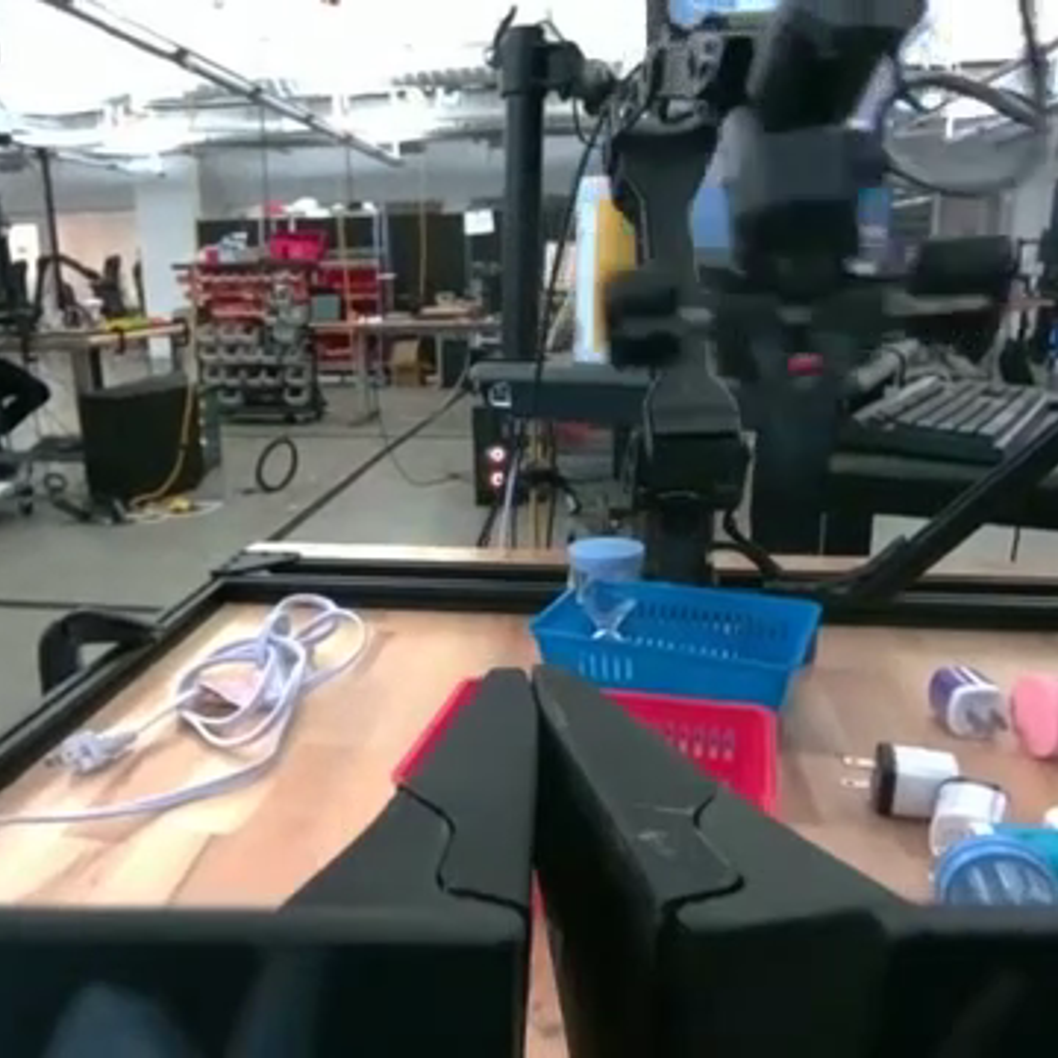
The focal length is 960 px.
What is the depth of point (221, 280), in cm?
520.2
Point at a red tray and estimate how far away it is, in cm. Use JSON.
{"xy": [718, 733], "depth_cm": 45.1}
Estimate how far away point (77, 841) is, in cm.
44.6
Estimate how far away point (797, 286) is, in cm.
44.8
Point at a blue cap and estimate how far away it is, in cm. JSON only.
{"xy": [994, 871], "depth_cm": 36.3}
